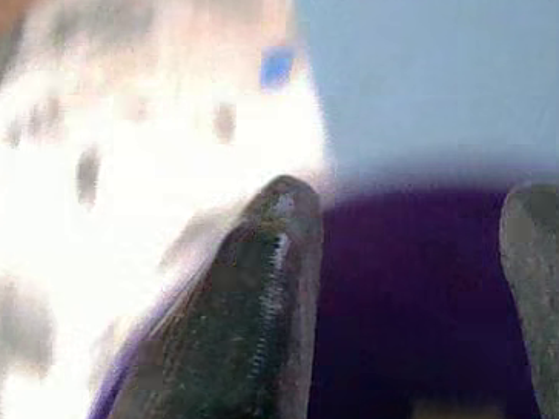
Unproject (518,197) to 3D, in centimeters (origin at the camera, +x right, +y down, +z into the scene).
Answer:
(3.7, -0.2, 9.5)

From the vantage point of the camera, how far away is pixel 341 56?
0.391m

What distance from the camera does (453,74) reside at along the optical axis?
35.7 centimetres

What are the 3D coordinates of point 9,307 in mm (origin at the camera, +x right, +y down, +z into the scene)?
(-438, 159, 1107)

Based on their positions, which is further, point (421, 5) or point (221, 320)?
point (421, 5)

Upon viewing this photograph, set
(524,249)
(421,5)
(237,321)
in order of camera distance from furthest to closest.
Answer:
(421,5) → (524,249) → (237,321)

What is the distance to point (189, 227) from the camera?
3.641 ft

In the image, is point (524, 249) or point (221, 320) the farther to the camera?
point (524, 249)

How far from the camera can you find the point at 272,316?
0.212 feet

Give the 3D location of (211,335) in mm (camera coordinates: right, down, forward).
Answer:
(-6, 12, 63)

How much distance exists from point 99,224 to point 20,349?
240 millimetres

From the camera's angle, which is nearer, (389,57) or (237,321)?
(237,321)

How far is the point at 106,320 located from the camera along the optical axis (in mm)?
1032

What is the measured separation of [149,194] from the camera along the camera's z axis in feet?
3.906

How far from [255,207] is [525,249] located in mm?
41

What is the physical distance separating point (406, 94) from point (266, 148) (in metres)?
0.811

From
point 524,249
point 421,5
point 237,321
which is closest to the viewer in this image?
point 237,321

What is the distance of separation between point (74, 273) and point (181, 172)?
0.255m

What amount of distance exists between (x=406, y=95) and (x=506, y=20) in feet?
0.275

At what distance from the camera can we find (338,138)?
443mm

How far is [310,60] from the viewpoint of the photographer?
40.7 cm

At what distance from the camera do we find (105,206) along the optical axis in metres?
1.201

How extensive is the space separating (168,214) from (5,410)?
14.86 inches
